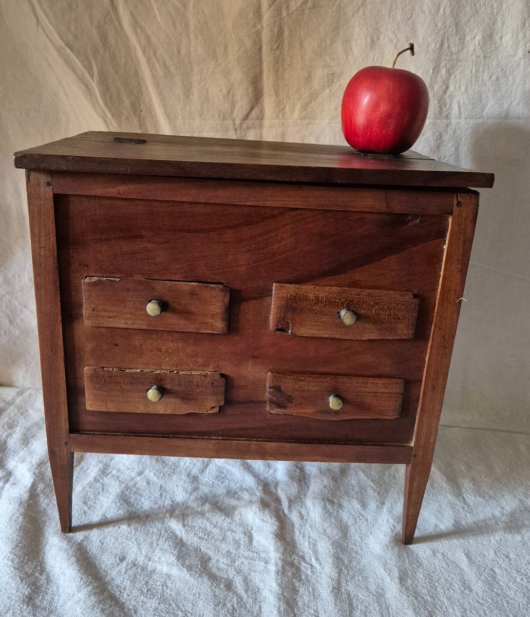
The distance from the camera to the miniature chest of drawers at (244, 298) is 68.0 cm.
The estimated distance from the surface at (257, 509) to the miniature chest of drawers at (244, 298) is 26.5 cm.
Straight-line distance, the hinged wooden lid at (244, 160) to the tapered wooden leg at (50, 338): 22.5 cm.
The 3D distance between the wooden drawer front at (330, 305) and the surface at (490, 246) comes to 36.1 cm.
